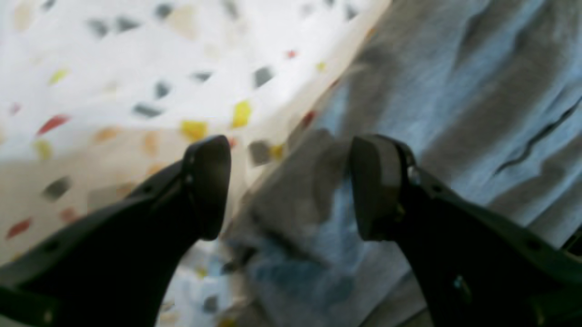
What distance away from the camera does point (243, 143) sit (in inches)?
5.21

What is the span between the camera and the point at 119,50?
0.355ft

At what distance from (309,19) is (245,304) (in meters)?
0.168

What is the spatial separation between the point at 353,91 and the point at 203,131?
0.079 m

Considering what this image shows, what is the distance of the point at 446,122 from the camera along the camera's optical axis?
146mm

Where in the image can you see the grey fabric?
(455, 91)

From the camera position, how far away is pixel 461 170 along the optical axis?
5.57 inches

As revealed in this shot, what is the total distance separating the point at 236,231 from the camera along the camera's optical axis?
0.426ft

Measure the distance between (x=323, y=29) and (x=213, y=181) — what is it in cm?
10.0

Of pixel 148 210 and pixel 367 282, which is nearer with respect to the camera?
pixel 148 210

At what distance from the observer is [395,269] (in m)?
0.147

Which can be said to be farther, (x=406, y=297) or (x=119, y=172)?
(x=406, y=297)

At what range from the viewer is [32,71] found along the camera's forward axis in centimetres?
10.0

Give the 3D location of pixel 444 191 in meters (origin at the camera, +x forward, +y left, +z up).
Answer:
(0.073, -0.044, -0.008)

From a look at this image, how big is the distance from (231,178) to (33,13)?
10.5cm

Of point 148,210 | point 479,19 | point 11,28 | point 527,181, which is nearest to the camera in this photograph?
point 148,210

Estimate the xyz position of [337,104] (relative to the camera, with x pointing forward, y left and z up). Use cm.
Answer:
(12.7, -2.1, 3.2)

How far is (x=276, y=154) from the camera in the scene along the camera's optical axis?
0.432 ft
